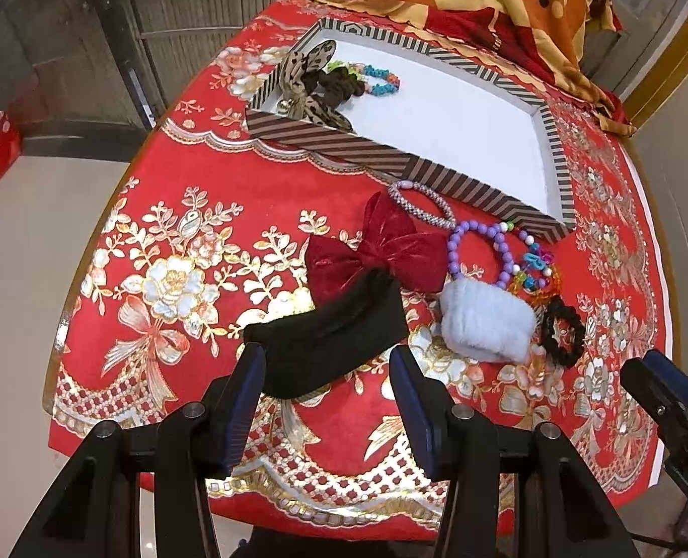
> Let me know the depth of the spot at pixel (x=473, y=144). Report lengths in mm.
Approx. 296mm.
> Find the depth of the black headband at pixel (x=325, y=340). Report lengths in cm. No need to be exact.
Approx. 17cm.
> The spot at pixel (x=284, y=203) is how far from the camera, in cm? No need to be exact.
Approx. 24cm.
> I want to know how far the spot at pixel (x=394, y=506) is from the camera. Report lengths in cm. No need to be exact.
Approx. 18cm.
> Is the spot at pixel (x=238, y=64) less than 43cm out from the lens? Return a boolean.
True
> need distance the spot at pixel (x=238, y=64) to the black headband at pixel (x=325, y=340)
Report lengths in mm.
Approx. 330mm.
